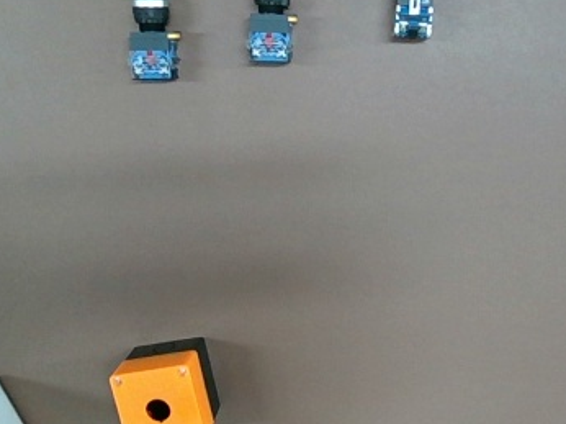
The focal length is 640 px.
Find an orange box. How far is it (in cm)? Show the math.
Pixel: (164, 390)
Edge pixels: (116, 404), (215, 388)
Apparent size = sqrt((215 - 116)**2 + (404 - 388)**2) = 100 px
Real size ~ 8.7 cm
Depth = focal length * real size / apparent size = 640 * 8.7 / 100 = 55.7 cm
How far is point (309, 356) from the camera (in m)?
0.615
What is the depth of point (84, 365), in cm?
61.6
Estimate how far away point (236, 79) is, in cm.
55.7
